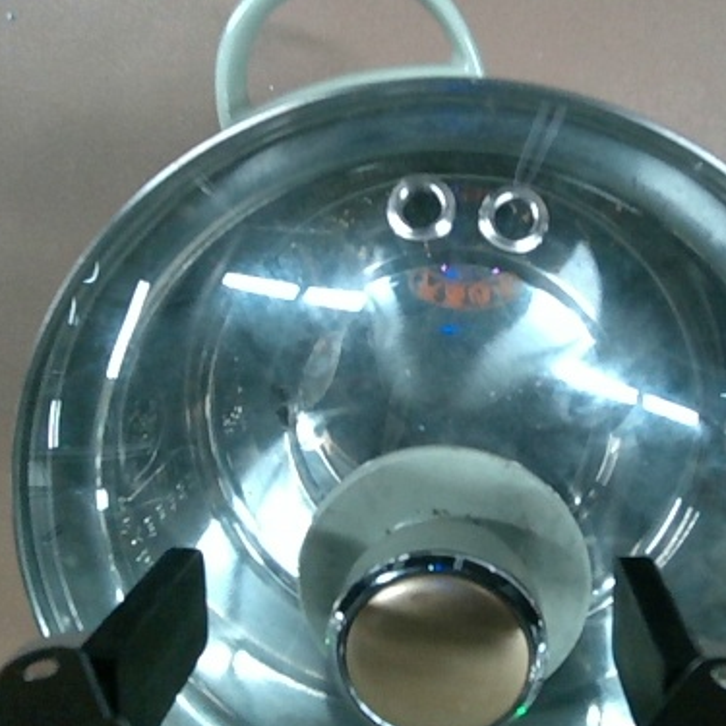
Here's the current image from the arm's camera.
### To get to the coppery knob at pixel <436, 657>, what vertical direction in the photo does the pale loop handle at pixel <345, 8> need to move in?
Down

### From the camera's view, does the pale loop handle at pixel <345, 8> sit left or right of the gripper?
Left

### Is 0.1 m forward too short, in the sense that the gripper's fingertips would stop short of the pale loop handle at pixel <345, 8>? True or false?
True

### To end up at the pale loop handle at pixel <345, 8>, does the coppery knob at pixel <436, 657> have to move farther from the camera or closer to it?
Farther

